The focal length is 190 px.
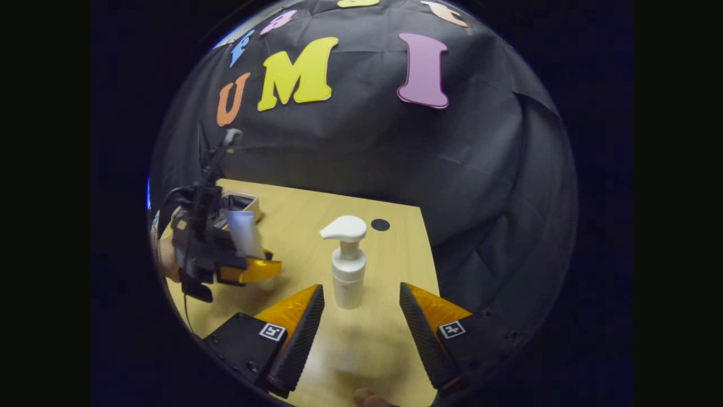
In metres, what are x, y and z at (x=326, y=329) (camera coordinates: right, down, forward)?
(-0.061, 0.225, 0.278)

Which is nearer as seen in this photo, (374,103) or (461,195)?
(374,103)

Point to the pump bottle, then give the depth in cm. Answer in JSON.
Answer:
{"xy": [348, 265], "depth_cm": 22.4}

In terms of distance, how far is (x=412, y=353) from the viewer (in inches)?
9.27

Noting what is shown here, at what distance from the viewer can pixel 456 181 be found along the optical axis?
61.3cm

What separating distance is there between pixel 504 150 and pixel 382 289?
0.697m

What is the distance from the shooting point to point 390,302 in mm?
340

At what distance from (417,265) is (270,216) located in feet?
1.529

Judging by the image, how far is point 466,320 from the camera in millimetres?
72

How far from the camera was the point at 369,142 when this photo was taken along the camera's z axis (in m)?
0.572

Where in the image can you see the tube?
[243,233]

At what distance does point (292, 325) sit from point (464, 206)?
0.761m

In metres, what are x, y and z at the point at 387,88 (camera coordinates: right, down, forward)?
(0.087, -0.469, 0.438)

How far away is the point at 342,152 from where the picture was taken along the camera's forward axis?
60.7cm

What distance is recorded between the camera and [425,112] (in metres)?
0.481

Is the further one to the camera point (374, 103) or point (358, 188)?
point (358, 188)

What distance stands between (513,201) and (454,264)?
49.1 centimetres

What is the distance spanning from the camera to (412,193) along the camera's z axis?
66.9 cm
